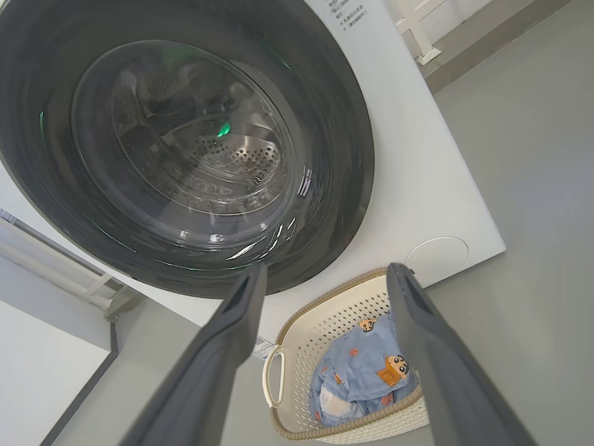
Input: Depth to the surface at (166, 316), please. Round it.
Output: 128cm
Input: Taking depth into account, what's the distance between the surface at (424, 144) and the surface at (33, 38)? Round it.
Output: 43cm
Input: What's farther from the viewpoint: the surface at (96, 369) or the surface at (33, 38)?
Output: the surface at (96, 369)
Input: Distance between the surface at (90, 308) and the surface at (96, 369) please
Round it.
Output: 33cm
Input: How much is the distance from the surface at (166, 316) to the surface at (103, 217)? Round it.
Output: 93cm
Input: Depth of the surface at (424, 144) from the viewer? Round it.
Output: 38cm
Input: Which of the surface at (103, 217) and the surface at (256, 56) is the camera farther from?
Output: the surface at (103, 217)
